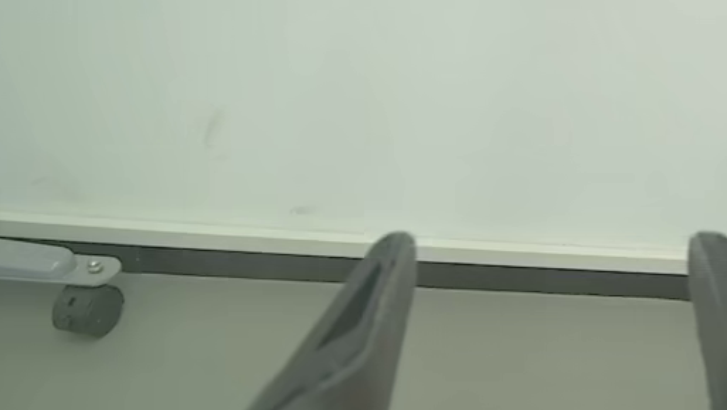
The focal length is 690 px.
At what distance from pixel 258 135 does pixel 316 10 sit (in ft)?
0.479

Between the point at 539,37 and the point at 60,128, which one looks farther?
the point at 60,128

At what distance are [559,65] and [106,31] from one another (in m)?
0.420

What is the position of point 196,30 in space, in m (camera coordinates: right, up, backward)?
(-0.148, 0.160, -0.694)

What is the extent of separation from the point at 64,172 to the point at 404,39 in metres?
0.383

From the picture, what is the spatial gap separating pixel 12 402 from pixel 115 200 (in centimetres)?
21.8

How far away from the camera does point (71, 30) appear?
71.3cm

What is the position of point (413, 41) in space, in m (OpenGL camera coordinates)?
(0.048, 0.155, -0.665)

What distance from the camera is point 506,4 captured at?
631mm

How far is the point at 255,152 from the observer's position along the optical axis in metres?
0.753

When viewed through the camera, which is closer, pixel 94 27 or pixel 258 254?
pixel 94 27

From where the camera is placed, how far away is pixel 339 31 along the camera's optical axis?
2.204 ft

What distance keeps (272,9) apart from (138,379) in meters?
0.374

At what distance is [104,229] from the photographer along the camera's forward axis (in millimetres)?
810

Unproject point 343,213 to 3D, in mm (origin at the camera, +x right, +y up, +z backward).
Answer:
(-18, -10, -778)

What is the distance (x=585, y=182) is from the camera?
712 millimetres

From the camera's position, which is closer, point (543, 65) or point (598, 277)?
point (543, 65)

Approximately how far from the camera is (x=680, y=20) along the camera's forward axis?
607mm

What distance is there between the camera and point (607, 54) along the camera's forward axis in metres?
0.637

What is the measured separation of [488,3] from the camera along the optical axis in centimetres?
63.5

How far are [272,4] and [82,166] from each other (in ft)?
0.899
